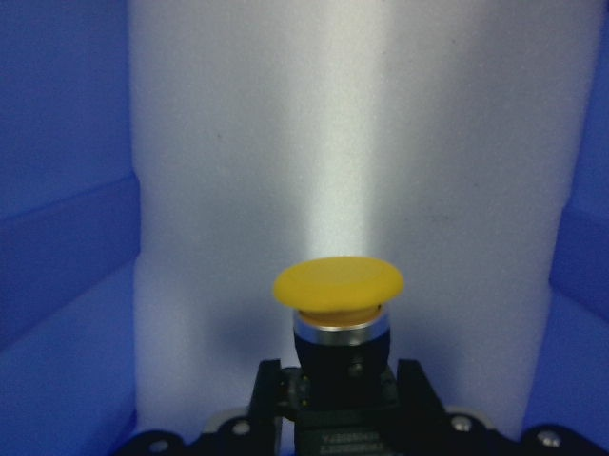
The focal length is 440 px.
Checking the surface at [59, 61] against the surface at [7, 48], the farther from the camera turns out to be the surface at [59, 61].
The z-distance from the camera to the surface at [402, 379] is 14 centimetres.
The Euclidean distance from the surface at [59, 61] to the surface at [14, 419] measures 10 centimetres.
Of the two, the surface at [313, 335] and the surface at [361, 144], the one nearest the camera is the surface at [313, 335].
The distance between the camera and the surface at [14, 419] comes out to 12 centimetres.
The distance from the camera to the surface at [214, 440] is 10 centimetres.
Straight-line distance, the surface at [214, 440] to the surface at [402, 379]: 6 centimetres.
